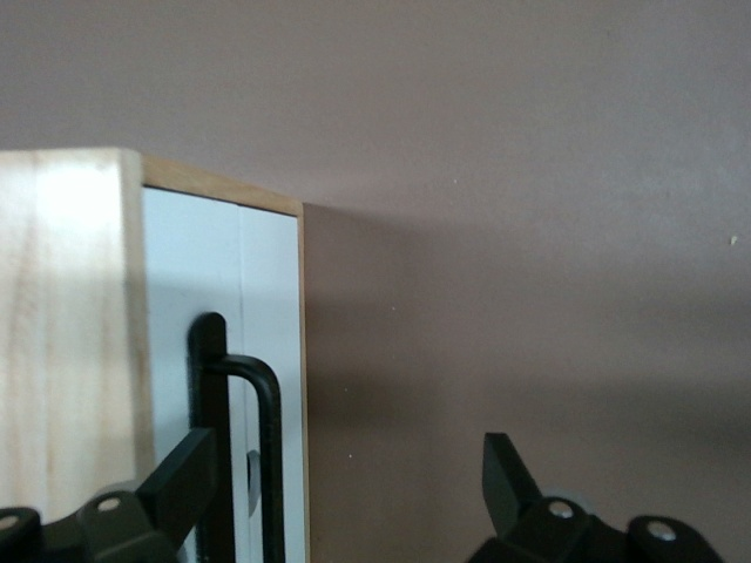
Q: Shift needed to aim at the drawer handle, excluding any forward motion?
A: left 2.5 inches, then up 0.9 inches
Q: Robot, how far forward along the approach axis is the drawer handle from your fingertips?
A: roughly 1.6 inches
